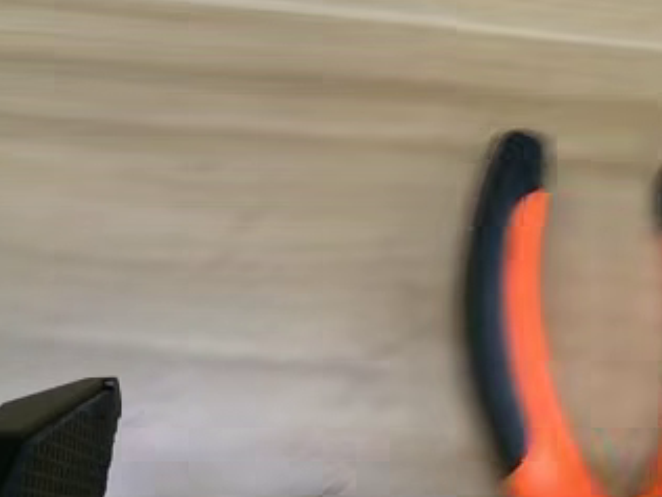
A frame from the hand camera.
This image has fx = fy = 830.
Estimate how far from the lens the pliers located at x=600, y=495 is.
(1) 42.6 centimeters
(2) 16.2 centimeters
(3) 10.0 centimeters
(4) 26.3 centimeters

2

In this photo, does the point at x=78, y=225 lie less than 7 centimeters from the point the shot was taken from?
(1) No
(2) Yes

1

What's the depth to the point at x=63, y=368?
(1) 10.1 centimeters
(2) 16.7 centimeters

2

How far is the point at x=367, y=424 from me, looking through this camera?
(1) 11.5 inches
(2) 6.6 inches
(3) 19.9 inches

2

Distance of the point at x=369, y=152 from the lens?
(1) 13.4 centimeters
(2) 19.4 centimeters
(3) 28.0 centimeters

2

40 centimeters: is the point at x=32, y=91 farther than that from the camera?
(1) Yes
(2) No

2

